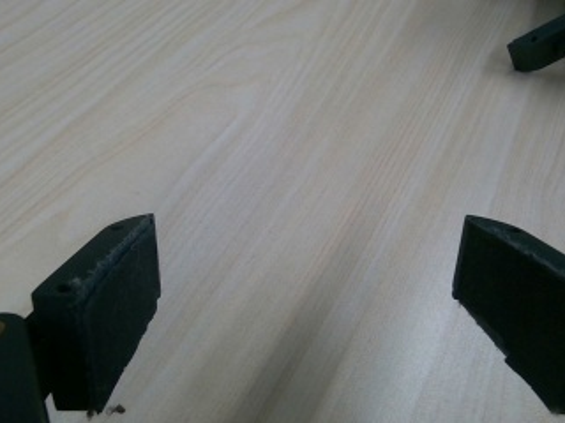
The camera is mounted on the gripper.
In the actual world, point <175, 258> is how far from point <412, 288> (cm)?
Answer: Just about 10 centimeters.
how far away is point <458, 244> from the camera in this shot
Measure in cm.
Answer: It's about 17 centimeters away.
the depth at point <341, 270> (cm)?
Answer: 16 centimeters, roughly.
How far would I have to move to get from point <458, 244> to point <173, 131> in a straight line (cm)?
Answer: I get 14 centimeters.
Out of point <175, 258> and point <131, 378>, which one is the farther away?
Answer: That would be point <175, 258>.
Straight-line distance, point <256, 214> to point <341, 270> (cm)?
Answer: Roughly 4 centimeters.
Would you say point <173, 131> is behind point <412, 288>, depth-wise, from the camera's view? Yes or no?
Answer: yes
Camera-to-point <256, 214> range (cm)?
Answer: 16 centimeters or so.
